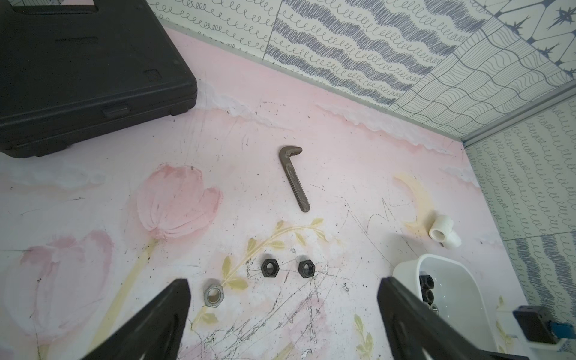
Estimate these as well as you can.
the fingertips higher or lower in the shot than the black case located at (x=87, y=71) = lower
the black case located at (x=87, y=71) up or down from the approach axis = up
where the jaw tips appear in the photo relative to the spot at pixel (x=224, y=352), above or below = above
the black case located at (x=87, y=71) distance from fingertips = 378 millimeters
